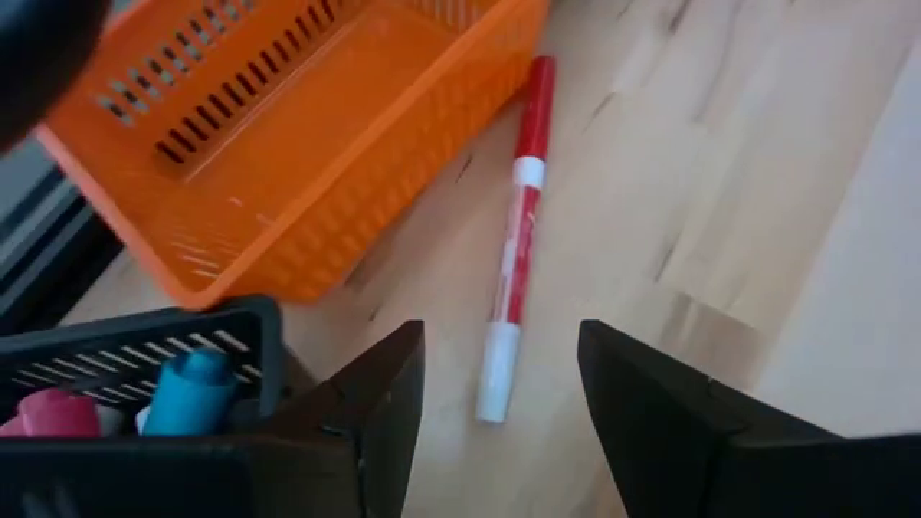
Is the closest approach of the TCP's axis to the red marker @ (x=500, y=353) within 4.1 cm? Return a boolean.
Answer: True
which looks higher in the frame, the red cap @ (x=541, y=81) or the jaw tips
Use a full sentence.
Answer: The red cap @ (x=541, y=81) is higher in the frame.
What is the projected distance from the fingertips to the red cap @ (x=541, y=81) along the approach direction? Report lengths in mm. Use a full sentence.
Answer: Only counting the approach direction, the red cap @ (x=541, y=81) is forward of the fingertip plane by 93 mm.
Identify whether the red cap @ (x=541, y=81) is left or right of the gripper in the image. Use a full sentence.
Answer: To grasp the red cap @ (x=541, y=81), the jaws have to slide right.
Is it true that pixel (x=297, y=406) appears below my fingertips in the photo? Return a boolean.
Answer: True.
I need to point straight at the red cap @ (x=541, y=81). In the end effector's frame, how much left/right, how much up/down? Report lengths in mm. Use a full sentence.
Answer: To center the red cap @ (x=541, y=81) on the tool axis, the gripper moves 19 mm right and 60 mm up.
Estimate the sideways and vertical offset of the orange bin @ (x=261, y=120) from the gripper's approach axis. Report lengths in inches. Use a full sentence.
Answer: Aligning the claw with the orange bin @ (x=261, y=120) in the gripper's own frame takes 3.8 in left and 1.8 in up.
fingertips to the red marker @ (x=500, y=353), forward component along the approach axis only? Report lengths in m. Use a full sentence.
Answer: Counting only the direction the gripper points, the red marker @ (x=500, y=353) is ahead of the jaw tips by 0.029 m.
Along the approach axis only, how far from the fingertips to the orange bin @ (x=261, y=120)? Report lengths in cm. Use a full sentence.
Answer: The remaining forward travel before the fingers are even with the orange bin @ (x=261, y=120) is 11.2 cm.
